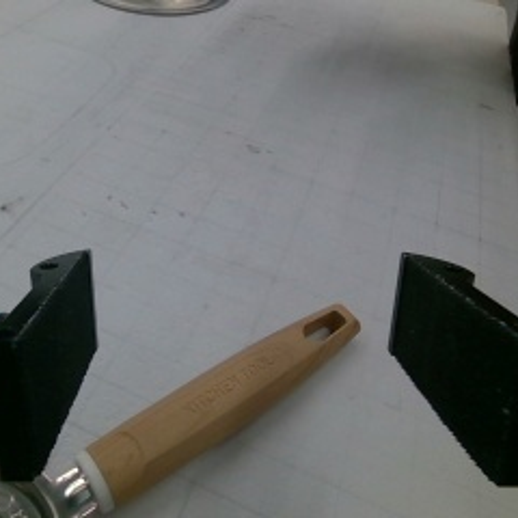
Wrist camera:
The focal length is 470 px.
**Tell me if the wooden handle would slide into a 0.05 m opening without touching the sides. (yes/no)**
yes

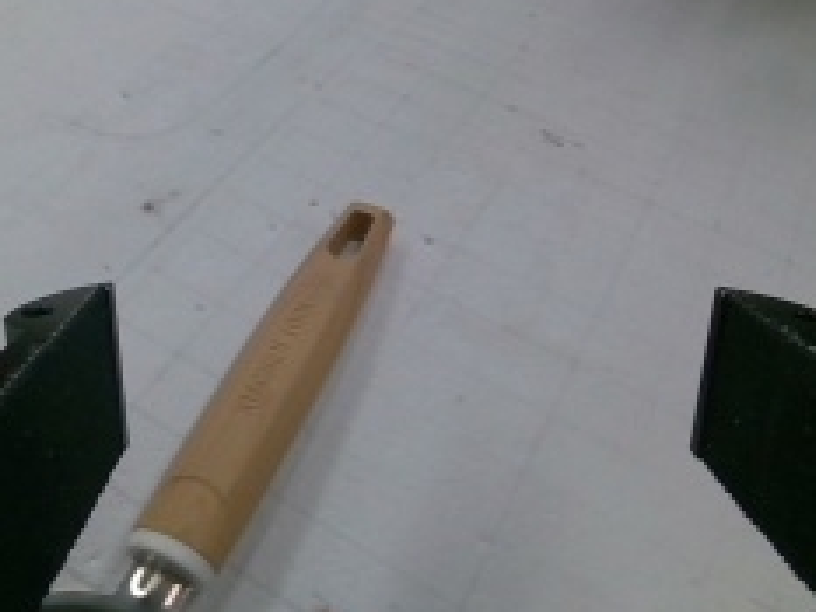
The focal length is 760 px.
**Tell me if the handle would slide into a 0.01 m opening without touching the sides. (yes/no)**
no

